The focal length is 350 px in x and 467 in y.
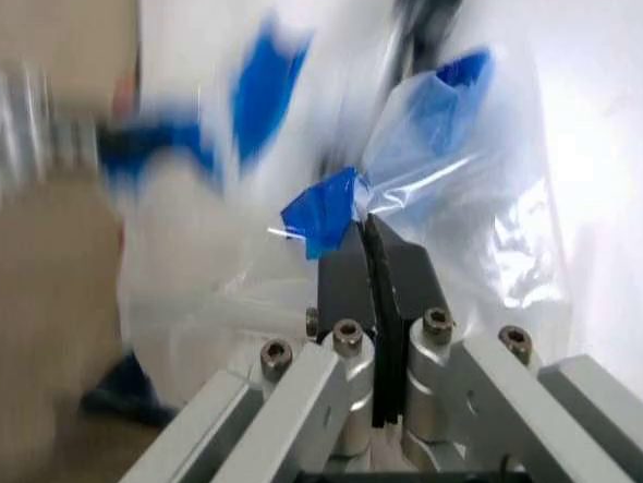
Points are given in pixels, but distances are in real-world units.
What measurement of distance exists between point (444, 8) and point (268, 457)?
0.822 ft

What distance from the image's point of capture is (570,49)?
0.210 metres

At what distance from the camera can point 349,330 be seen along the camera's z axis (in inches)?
3.38

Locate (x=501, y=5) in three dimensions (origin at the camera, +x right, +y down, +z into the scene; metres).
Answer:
(0.123, -0.121, 0.235)

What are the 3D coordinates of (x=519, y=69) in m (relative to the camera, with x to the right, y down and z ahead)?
(0.133, -0.087, 0.231)

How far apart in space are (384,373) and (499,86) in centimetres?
21.1

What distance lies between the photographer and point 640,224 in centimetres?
19.5

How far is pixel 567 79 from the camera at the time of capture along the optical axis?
21.3cm

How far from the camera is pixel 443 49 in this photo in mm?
255

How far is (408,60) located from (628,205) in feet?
0.504

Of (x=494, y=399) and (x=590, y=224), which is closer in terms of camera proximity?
(x=494, y=399)

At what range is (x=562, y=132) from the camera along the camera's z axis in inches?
8.57

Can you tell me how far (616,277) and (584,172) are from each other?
0.050 meters

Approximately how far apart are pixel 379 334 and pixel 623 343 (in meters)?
0.203

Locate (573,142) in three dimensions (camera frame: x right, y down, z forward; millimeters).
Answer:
(157, -46, 214)

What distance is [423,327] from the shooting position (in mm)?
85

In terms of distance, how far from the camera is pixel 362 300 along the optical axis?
0.314 feet

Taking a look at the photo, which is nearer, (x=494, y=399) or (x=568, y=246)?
(x=494, y=399)

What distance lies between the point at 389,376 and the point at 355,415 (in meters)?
0.014

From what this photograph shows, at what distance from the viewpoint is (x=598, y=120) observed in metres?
0.204
